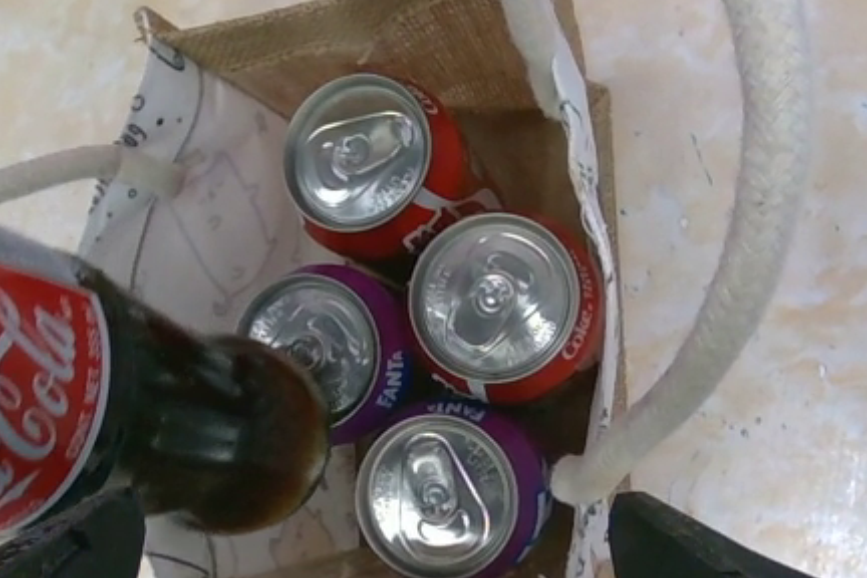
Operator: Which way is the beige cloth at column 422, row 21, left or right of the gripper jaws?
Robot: right
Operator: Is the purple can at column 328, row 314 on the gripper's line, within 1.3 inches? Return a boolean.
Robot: false
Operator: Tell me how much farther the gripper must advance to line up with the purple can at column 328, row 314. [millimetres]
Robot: 113 millimetres
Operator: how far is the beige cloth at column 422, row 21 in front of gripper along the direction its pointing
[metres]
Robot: 0.174 metres
